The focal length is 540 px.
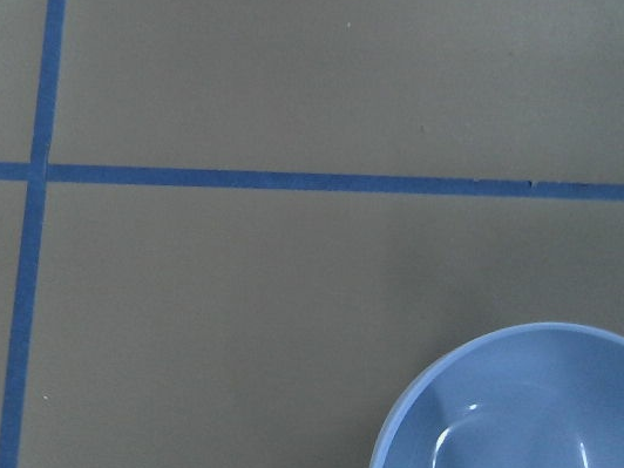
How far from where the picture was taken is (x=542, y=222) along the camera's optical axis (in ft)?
0.99

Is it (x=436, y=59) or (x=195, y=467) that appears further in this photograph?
(x=436, y=59)

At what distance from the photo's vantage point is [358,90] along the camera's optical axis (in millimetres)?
303

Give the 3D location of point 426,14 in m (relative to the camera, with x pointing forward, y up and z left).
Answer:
(0.314, 0.125, -0.065)

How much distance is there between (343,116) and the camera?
0.30 metres

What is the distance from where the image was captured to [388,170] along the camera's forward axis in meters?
0.30

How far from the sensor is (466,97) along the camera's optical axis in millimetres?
309

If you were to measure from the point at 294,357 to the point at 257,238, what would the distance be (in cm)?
6.4

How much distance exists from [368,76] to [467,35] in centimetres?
6.3

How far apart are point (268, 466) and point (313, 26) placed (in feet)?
0.77

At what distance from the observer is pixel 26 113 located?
283mm

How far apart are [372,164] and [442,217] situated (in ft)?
0.15

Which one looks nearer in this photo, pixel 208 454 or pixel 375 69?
pixel 208 454

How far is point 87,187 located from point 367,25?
179mm

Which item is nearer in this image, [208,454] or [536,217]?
[208,454]

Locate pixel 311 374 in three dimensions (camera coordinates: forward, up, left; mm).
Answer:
(278, -72, 0)

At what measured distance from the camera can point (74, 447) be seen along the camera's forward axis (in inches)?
10.28

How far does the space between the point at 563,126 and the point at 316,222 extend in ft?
0.50

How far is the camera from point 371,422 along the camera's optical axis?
277 millimetres

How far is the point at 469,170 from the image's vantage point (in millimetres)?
303

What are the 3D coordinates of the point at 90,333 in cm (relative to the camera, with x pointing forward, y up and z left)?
(27.0, -5.0, 11.1)
